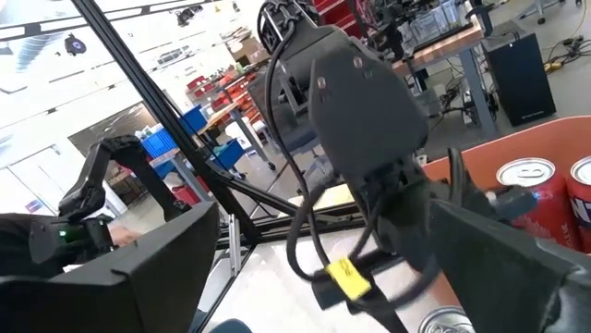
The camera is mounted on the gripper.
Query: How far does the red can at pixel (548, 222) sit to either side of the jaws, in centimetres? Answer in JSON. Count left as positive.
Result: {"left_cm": -27.6}
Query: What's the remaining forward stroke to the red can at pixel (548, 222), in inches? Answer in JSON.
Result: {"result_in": 7.7}
